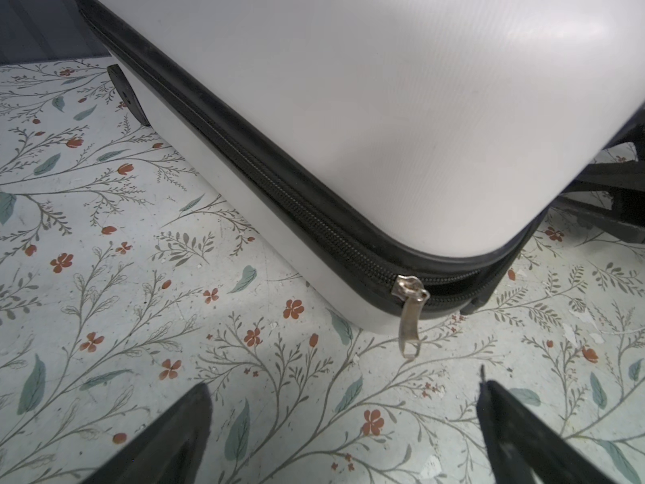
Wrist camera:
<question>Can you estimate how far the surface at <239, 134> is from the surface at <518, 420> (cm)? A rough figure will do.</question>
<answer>15 cm.</answer>
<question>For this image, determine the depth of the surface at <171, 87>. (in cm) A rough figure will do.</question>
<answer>16 cm.</answer>
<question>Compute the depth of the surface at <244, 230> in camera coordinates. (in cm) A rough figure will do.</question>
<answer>27 cm.</answer>
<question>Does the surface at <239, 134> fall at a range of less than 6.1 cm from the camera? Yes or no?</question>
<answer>No.</answer>
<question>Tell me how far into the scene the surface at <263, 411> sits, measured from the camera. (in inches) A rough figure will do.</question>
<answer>7 in.</answer>
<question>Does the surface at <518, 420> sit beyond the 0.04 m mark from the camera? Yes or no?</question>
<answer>Yes.</answer>
